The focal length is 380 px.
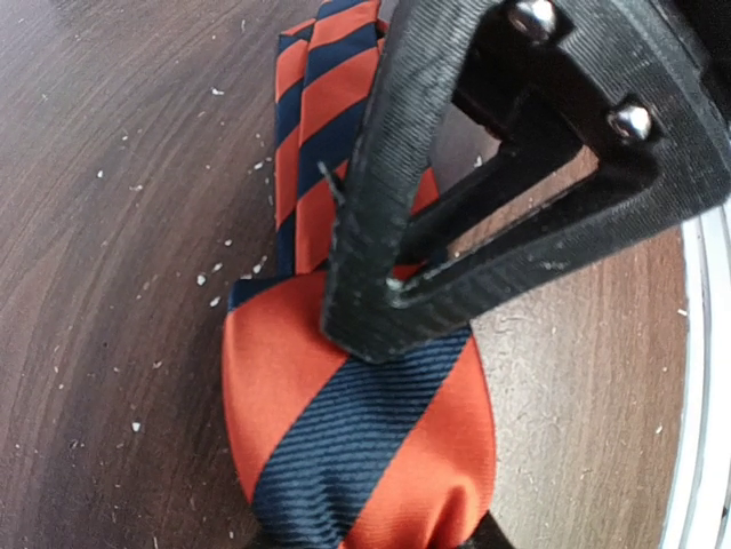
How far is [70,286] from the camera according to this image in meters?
0.12

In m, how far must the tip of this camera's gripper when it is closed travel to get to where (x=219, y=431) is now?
0.05

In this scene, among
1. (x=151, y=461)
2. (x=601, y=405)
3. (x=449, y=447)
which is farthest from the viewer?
(x=601, y=405)

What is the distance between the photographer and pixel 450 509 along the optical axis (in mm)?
62

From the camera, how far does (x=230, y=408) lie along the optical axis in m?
0.07

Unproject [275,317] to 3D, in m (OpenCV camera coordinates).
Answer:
(-0.020, 0.006, 0.074)

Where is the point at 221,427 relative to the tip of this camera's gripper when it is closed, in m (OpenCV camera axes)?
(-0.049, -0.009, 0.013)

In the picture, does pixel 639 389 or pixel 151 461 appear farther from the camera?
pixel 639 389

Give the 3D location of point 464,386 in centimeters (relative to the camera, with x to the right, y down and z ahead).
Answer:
(1.7, 1.9, 7.2)

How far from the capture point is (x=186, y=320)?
0.385ft

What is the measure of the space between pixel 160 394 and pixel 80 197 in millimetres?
97

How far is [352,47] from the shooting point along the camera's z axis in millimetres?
153

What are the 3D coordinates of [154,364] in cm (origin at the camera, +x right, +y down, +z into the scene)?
(-7.3, 2.6, 11.1)

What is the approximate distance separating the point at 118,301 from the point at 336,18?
173 mm

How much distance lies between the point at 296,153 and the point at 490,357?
0.336ft

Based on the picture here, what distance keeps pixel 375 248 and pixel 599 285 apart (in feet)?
0.40

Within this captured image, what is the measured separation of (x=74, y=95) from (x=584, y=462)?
30.0cm

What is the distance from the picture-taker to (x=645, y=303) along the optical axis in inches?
5.51

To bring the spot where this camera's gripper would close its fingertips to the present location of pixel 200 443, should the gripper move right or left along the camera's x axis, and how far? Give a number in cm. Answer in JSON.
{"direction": "left", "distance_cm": 5.5}

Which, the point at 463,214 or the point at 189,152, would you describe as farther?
the point at 189,152

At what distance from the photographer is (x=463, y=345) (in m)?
0.07

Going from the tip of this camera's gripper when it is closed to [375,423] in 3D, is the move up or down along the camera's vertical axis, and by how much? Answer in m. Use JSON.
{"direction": "up", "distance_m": 0.027}

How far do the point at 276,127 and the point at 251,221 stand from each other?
0.05 meters

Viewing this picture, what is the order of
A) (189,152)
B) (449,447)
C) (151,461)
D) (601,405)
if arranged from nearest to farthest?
(449,447) → (151,461) → (601,405) → (189,152)

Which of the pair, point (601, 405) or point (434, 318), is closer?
point (434, 318)

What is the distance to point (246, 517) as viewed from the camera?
3.81 inches

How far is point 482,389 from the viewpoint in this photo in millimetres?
72
